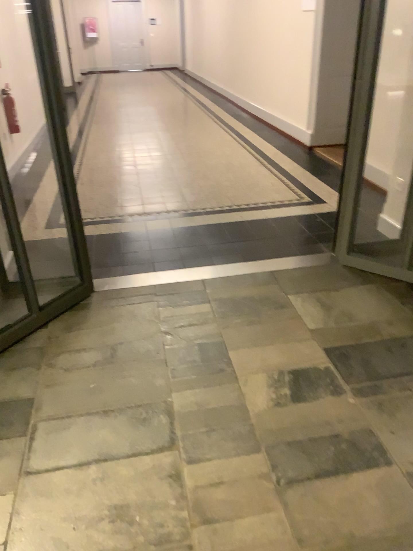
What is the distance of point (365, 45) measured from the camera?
2453 mm

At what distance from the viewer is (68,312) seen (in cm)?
259

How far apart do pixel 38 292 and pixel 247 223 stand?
1736 mm

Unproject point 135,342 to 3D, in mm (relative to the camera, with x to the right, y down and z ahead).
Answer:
(-359, 373, 2336)

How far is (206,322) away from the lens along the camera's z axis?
8.12ft

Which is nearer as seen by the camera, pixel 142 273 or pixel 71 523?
pixel 71 523

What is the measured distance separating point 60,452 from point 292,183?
362cm

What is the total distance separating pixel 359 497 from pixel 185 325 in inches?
47.8

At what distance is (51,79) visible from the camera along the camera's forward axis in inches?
85.4

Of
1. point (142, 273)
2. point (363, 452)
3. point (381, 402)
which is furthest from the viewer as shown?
point (142, 273)

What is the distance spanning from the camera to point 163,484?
5.26 feet

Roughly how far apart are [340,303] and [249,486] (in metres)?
1.30

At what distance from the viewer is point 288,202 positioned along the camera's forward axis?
4215mm

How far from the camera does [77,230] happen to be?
2.51 meters

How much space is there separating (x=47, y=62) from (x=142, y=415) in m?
1.66

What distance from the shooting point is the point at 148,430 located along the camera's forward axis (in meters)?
1.82

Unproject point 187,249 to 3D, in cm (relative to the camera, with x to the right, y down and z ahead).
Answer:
(-13, -14, 329)

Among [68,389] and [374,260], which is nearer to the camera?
[68,389]

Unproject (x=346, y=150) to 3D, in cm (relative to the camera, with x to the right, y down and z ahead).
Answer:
(84, -71, 272)

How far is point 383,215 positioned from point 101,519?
291cm

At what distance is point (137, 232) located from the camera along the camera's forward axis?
356 centimetres

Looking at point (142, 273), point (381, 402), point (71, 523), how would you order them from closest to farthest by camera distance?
point (71, 523)
point (381, 402)
point (142, 273)

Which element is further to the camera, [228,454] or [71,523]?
[228,454]
